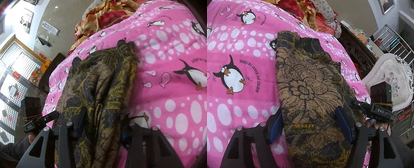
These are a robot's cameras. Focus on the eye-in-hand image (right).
range the spot at pixel column 334, row 151 to the folded batik cloth @ column 311, row 96: 8.0 cm
range the spot at pixel column 375, row 120 to the spot at pixel column 267, row 67: 25.4 cm
range the spot at pixel column 279, row 50 to the spot at pixel column 349, row 52: 120.2 cm
range the spot at pixel column 292, row 20 to the spot at pixel column 353, row 84: 36.9 cm
the spot at pixel column 267, row 67 camera range: 11.9 cm
